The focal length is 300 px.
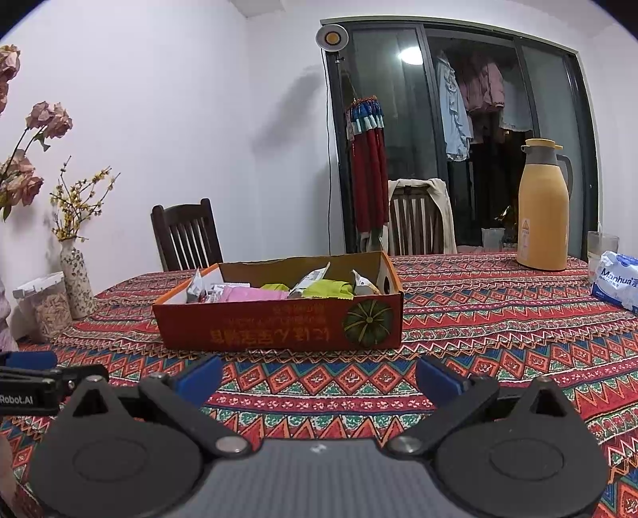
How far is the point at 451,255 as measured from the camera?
2.425ft

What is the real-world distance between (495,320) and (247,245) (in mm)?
1676

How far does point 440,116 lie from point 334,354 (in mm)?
2163

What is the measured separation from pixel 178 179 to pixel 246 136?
0.886 m

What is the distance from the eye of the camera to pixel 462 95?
2254mm

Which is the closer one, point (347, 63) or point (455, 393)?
point (455, 393)

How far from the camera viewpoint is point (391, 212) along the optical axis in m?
1.661

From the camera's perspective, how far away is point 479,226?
3.338m

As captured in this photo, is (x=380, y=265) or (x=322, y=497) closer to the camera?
(x=322, y=497)

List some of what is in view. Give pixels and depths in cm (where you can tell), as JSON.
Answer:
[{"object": "yellow thermos jug", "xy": [544, 207], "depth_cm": 50.9}, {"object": "white tissue pack", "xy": [618, 285]}]

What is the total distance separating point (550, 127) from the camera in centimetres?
158.3

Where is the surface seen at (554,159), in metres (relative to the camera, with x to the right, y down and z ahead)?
(0.545, -0.297, 0.479)

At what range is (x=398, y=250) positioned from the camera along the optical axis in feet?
5.618

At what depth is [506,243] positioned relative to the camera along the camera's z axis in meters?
3.269

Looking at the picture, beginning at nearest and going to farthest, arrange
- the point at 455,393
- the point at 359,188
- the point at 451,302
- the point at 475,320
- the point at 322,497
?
the point at 322,497
the point at 455,393
the point at 475,320
the point at 451,302
the point at 359,188

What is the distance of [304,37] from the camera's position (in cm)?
161.9

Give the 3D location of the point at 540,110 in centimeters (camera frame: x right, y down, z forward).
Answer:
(177.1, -142.2, 155.3)

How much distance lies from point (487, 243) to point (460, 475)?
3954 mm
